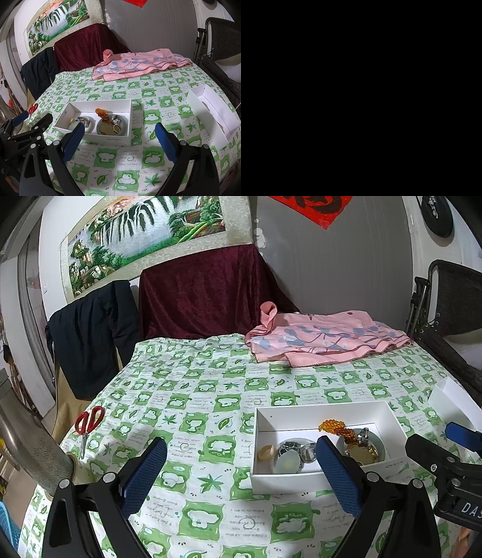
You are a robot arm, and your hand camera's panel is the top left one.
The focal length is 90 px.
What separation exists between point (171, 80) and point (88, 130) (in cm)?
33.4

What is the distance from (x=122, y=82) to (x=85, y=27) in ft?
1.443

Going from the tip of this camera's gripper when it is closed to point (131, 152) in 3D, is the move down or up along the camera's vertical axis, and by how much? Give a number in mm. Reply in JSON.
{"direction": "down", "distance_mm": 68}

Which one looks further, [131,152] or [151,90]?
[151,90]

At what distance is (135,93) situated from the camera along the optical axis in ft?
0.957

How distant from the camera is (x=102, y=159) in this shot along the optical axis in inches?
6.14

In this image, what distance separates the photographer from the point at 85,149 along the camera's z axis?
17.6cm

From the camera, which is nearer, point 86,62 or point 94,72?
point 94,72

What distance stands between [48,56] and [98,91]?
29.81 inches

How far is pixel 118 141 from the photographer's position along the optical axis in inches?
6.17

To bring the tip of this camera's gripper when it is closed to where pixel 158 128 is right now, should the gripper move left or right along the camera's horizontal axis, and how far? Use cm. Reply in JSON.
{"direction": "right", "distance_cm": 4.2}

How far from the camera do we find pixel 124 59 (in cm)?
54.3

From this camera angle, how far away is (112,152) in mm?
165

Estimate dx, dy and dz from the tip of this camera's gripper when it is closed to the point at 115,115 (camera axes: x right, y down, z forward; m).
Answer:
(-0.011, 0.003, 0.083)

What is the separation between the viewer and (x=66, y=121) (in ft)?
0.755

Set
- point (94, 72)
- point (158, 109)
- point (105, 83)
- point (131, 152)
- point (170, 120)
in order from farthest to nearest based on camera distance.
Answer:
point (94, 72)
point (105, 83)
point (158, 109)
point (170, 120)
point (131, 152)

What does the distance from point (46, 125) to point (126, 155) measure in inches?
6.02

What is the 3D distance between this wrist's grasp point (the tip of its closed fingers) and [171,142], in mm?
79

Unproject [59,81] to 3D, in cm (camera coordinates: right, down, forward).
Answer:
(-43.3, -12.4, 55.3)

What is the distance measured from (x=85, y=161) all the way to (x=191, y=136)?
23.5 centimetres

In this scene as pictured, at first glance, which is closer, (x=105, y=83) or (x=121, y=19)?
(x=105, y=83)

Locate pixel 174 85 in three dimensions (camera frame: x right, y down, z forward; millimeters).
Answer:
(194, -46, 285)

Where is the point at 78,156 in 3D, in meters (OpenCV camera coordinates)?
(-0.092, 0.129, 0.163)

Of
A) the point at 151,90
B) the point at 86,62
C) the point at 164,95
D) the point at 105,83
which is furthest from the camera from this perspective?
the point at 86,62

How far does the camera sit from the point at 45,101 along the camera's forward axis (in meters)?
0.387

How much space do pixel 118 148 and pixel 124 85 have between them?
0.230 m

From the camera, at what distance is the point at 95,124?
22.8 cm
